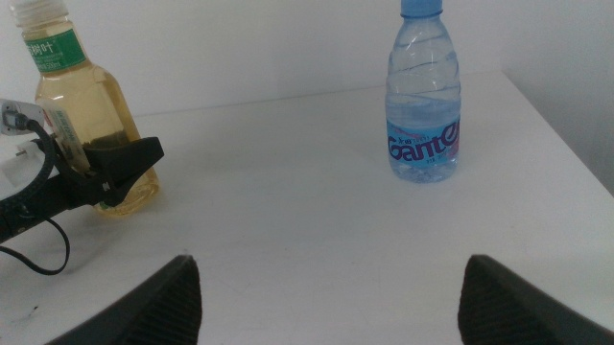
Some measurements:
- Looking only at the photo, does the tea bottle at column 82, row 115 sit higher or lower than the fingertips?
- Higher.
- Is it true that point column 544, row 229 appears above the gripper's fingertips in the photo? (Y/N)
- Y.
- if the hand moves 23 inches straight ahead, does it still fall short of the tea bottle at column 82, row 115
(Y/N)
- N.
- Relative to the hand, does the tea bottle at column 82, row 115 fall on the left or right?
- Left.
